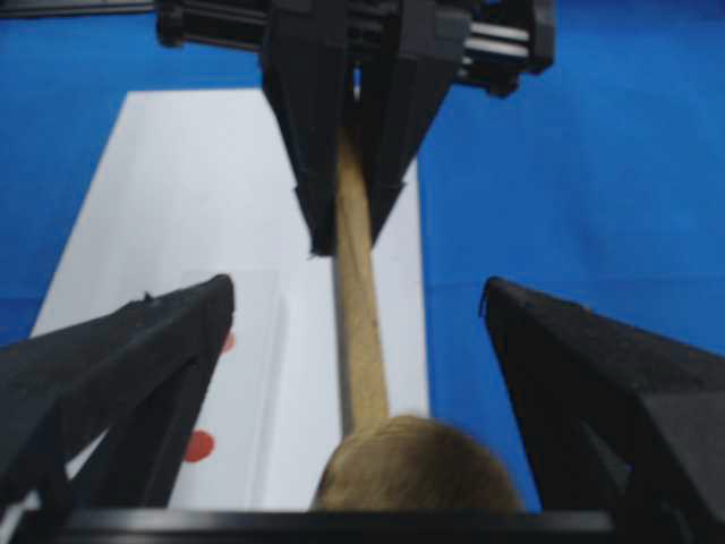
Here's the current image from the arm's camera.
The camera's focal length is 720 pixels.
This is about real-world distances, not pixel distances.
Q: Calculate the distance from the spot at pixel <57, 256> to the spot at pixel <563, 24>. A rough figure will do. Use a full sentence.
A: The vector from the spot at pixel <57, 256> to the spot at pixel <563, 24> has a length of 0.45 m.
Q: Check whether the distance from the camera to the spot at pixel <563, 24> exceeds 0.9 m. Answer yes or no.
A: No.
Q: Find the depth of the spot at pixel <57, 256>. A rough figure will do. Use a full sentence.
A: The spot at pixel <57, 256> lies at roughly 0.46 m from the camera.
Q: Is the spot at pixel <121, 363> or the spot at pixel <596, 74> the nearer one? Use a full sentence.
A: Between the spot at pixel <121, 363> and the spot at pixel <596, 74>, the one more in the foreground is the spot at pixel <121, 363>.
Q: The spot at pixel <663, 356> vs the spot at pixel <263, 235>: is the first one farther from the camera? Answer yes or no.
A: No.
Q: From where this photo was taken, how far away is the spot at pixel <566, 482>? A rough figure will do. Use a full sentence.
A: The depth of the spot at pixel <566, 482> is 0.12 m.
